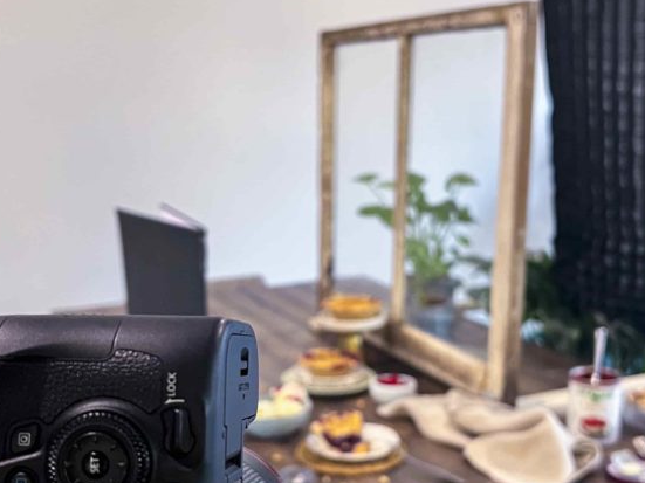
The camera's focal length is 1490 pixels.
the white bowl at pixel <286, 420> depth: 270 cm
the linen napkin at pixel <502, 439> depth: 258 cm
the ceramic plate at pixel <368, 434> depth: 265 cm
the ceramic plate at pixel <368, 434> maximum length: 16 cm
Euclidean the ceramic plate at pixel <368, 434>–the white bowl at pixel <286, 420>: 16 cm
